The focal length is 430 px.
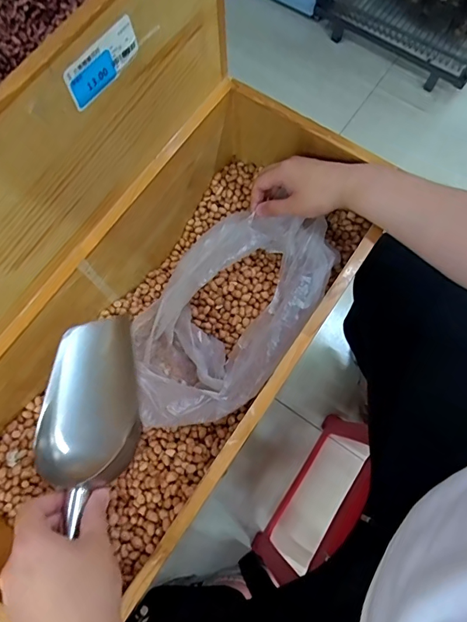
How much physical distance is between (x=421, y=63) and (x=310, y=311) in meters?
1.238

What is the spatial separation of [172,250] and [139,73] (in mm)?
299

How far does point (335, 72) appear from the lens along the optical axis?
54.59 inches

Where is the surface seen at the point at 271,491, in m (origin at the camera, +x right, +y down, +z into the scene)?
(0.090, 0.433, 1.037)

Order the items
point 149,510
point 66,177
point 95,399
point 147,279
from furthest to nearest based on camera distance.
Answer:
1. point 147,279
2. point 149,510
3. point 95,399
4. point 66,177

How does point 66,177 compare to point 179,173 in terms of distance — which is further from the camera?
point 179,173

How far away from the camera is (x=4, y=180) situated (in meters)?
0.349

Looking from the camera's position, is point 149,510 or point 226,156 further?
point 226,156

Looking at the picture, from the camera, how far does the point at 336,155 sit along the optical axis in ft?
1.726

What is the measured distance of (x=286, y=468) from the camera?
1051 millimetres

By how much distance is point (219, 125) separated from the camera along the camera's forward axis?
1.954 feet

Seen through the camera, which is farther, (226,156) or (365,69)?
(365,69)

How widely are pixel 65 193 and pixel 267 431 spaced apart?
814 millimetres

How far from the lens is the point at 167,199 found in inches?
23.74

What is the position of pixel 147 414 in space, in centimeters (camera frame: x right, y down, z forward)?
(-9.6, 11.6, 48.6)

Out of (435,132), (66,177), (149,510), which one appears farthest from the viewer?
(435,132)

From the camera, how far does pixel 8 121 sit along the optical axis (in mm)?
316

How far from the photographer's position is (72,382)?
45.1 centimetres

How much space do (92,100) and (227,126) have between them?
0.943ft

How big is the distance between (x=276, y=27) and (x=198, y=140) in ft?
3.699

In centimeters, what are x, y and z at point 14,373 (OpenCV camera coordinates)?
(-28.0, 8.0, 55.3)

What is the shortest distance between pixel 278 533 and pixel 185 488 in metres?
0.590

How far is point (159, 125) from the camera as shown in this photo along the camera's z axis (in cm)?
48.5
